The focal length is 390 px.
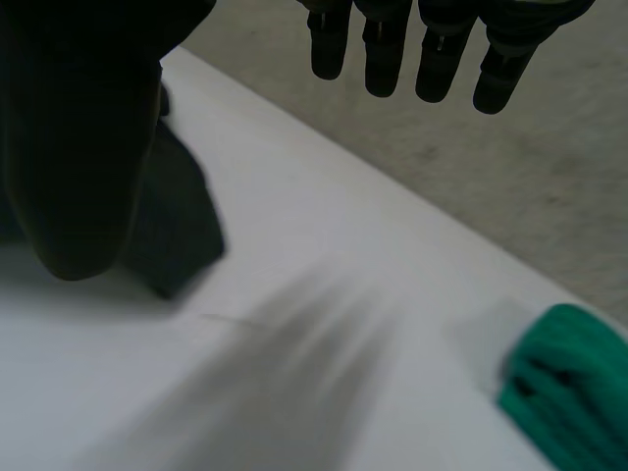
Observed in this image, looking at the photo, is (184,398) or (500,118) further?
(500,118)

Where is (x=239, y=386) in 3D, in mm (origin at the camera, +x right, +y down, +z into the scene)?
(-40, 88, 220)

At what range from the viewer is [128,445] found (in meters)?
0.171

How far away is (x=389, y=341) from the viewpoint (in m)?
0.308

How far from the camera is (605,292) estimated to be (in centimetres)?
58.8

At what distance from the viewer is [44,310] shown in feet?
0.676

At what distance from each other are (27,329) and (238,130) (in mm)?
418

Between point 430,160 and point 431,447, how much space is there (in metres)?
0.513

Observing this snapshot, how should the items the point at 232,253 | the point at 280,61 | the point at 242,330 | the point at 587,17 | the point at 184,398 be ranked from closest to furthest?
1. the point at 184,398
2. the point at 242,330
3. the point at 232,253
4. the point at 587,17
5. the point at 280,61

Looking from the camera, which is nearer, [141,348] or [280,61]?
[141,348]

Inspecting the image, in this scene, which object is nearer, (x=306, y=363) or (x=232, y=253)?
(x=306, y=363)

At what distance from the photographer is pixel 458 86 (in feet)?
2.005

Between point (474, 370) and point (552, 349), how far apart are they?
64mm

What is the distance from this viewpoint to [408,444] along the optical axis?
0.235 meters

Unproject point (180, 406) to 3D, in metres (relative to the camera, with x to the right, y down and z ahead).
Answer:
(-0.066, 0.089, 0.195)

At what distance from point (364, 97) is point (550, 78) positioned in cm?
28.6

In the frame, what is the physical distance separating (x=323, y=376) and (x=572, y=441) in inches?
7.09

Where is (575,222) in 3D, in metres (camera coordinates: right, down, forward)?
(0.404, -0.015, 0.584)

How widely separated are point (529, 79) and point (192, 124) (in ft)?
1.597

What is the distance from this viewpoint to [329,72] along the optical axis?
0.151 meters

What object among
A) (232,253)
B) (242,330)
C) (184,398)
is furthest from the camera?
(232,253)

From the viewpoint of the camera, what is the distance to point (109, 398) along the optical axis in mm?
183

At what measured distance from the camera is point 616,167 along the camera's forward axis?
1.778 feet
